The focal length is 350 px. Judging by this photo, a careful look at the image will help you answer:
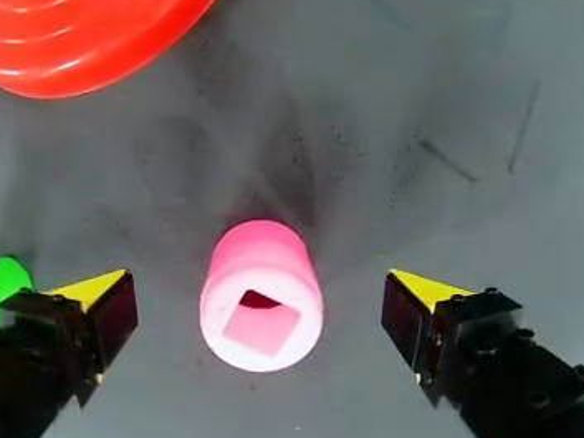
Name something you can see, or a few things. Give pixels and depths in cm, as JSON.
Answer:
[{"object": "pink cylinder", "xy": [260, 295], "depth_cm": 9.1}]

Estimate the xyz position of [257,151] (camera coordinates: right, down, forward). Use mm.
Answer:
(-14, -27, 135)

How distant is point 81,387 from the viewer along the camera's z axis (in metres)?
0.071

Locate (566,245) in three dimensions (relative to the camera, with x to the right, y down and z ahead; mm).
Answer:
(156, 24, 154)

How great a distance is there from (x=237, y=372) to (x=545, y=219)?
170 millimetres

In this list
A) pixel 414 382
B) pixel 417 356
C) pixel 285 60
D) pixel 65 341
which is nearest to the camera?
pixel 65 341

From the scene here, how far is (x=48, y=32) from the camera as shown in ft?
0.321

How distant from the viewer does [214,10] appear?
12.4 cm

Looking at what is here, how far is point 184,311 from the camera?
144 mm

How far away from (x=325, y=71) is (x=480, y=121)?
0.076m

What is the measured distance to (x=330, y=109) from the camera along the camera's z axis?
13.5 centimetres

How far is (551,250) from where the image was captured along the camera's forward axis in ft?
0.504

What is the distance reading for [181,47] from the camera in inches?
4.93

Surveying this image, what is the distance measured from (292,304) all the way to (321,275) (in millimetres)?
57

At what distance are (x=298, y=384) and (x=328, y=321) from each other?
36 mm

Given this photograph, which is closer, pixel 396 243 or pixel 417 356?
pixel 417 356

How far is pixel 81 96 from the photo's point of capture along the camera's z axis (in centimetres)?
12.5

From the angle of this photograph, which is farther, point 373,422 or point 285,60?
point 373,422
